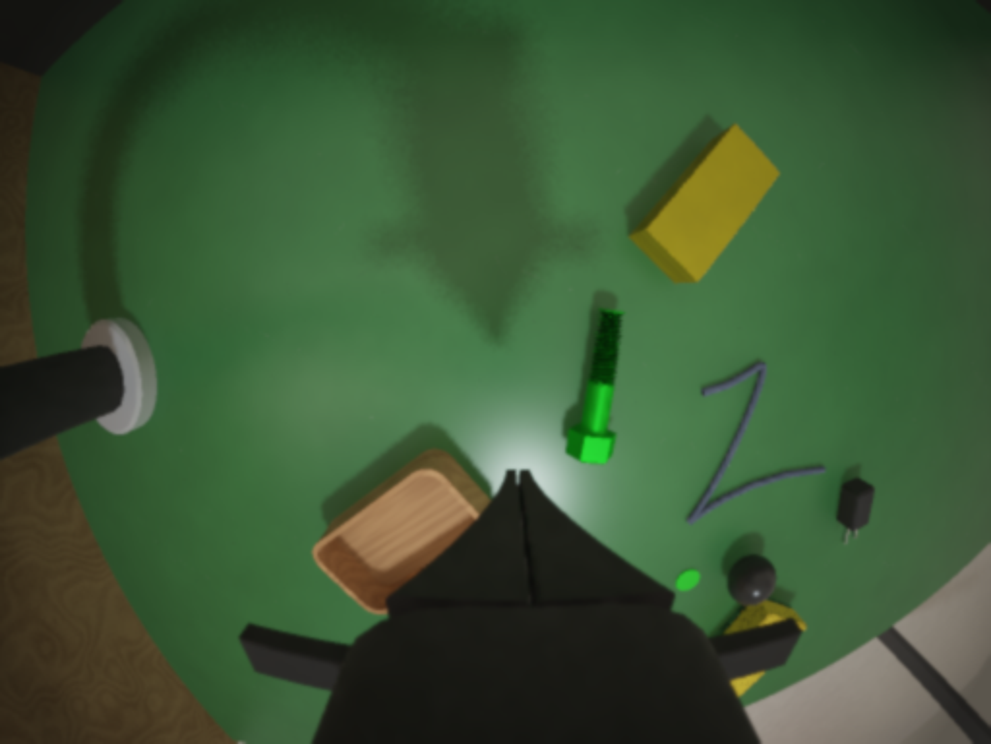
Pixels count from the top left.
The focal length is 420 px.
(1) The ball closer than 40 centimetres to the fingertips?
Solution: yep
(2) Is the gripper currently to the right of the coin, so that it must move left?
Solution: nope
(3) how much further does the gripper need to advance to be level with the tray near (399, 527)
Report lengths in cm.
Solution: 9.0 centimetres
